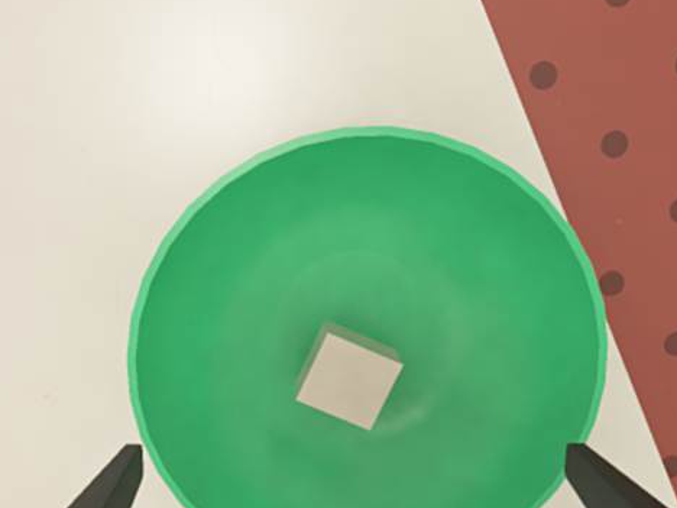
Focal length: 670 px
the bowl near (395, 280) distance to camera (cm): 26.5
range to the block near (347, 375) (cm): 25.2
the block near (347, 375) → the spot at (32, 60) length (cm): 16.6
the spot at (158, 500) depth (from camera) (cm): 28.0
